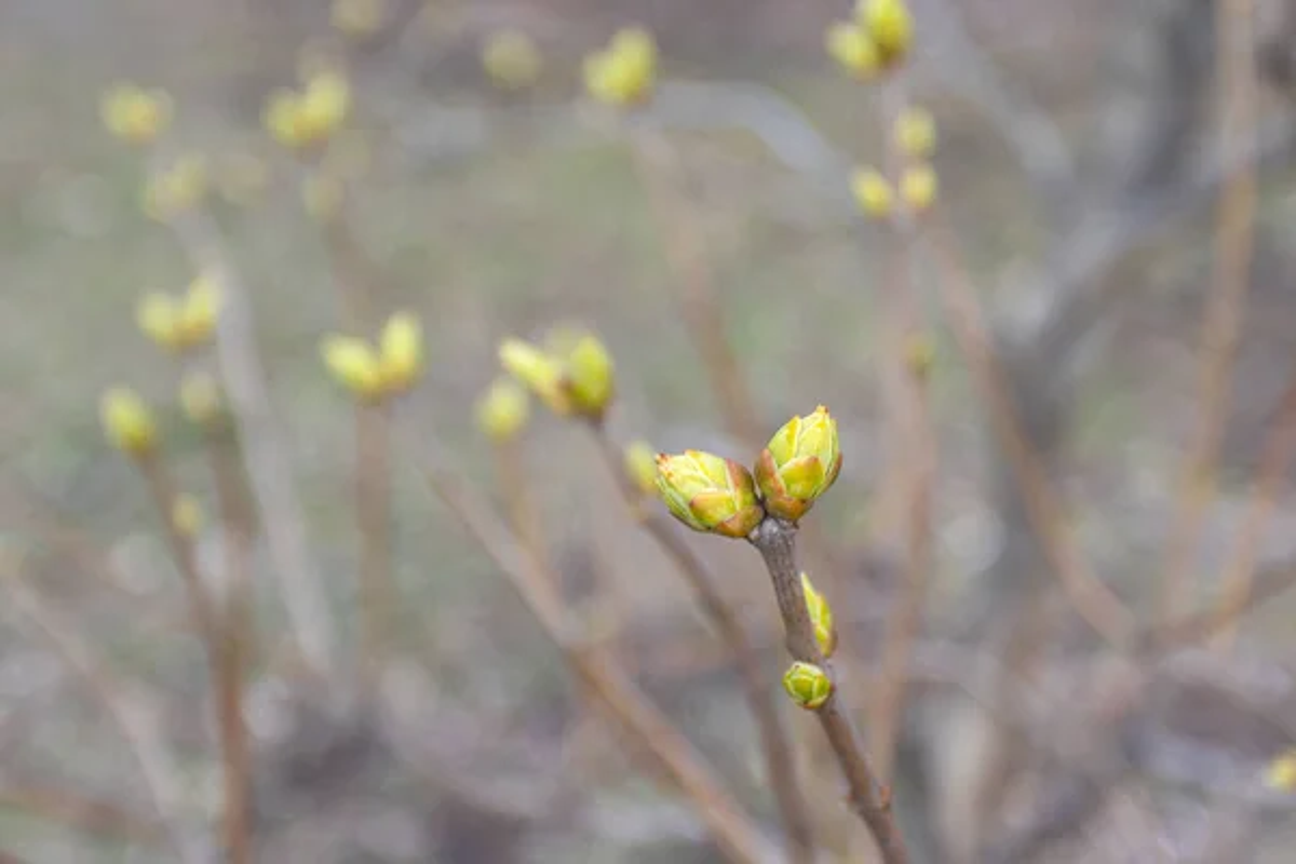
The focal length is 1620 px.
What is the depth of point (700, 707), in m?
0.503
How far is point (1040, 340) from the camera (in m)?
0.394
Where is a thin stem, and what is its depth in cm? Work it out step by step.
Location: (694, 284)
Endpoints: (642, 130), (750, 446)
Apparent size = √((750 - 642)² + (446 - 130)²) = 334 px
True size ≈ 7.1 cm
Distance = focal length · true size / apparent size = 1620 · 7.1 / 334 = 34.4 cm
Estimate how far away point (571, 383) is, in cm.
22.4
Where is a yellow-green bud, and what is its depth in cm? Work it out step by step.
Location: (800, 465)
Endpoints: (772, 515), (826, 409)
Apparent size = √((826 - 772)² + (515 - 409)²) = 119 px
True size ≈ 1.3 cm
Distance = focal length · true size / apparent size = 1620 · 1.3 / 119 = 17.7 cm
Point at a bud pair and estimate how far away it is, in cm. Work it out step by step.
Location: (761, 491)
Endpoints: (668, 506), (839, 452)
Apparent size = √((839 - 668)² + (506 - 452)²) = 179 px
True size ≈ 2.0 cm
Distance = focal length · true size / apparent size = 1620 · 2.0 / 179 = 18.1 cm
